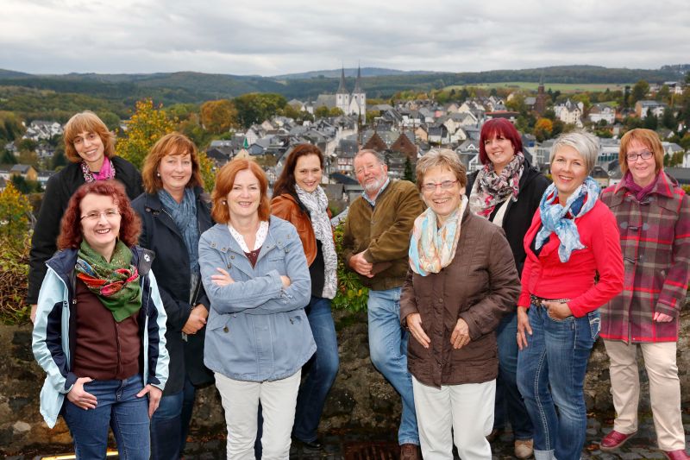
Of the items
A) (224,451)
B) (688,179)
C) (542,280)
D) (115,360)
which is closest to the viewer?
(115,360)

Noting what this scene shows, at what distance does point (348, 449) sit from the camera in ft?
13.4

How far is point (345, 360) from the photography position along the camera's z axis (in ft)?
14.4

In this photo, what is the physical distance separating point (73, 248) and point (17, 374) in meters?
2.01

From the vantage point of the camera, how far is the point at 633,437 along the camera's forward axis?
13.3 ft

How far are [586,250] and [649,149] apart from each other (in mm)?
954

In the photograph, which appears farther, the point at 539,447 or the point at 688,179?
the point at 688,179

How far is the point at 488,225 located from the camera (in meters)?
2.96

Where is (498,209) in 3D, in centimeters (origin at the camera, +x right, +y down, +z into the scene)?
(107, -15, 375)

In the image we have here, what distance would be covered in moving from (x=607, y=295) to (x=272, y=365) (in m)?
1.92

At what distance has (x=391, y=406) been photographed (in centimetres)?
438

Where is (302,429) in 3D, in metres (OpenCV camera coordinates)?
(-0.32, 1.50, 4.02)

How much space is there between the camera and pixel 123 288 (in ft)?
8.84

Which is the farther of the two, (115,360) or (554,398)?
(554,398)

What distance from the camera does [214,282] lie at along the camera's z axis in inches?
116

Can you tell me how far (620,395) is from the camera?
3941 mm

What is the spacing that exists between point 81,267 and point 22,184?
89.8 metres

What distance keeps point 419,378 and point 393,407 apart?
1.45 metres

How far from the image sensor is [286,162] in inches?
151

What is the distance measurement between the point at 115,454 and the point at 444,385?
8.50 feet

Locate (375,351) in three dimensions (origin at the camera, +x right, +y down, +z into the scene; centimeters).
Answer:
(21, 83, 367)

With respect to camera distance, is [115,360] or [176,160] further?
[176,160]

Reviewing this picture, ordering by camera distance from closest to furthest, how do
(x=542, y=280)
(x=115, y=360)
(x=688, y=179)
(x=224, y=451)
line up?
(x=115, y=360)
(x=542, y=280)
(x=224, y=451)
(x=688, y=179)
